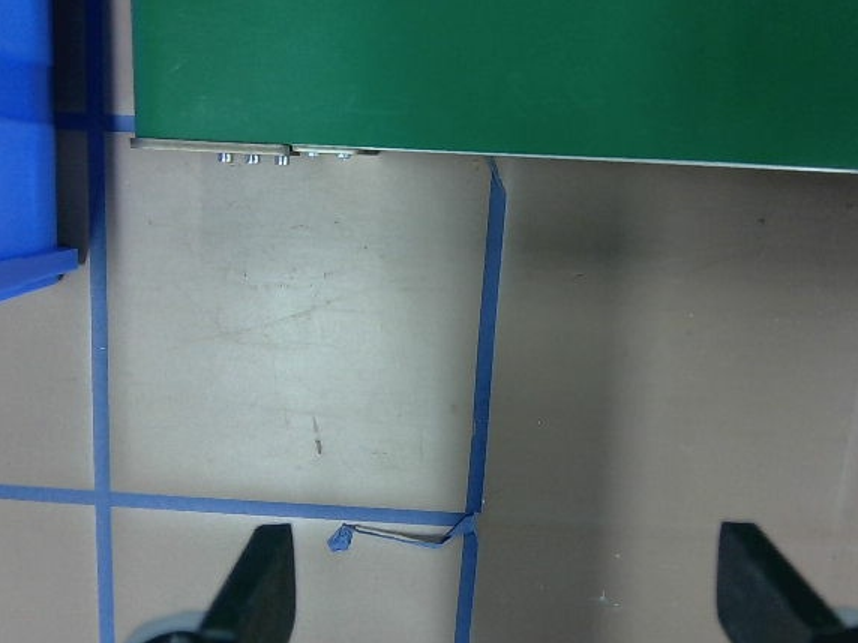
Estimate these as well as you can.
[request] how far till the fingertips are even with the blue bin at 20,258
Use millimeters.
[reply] 214 mm.
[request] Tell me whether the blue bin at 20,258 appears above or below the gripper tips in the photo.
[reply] Above.
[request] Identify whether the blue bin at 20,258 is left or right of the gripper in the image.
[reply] Left.
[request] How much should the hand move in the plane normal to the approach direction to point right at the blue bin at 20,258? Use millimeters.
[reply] 247 mm to the left; 49 mm up.
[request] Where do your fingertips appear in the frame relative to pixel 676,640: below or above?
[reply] Above.
